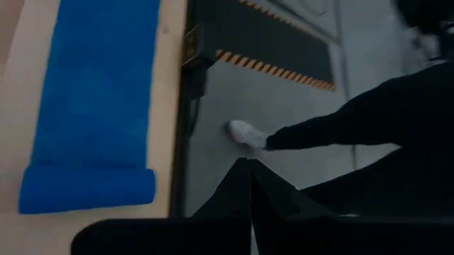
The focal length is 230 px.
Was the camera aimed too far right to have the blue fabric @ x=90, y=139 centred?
yes
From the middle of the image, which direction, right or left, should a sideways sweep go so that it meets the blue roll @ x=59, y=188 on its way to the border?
left
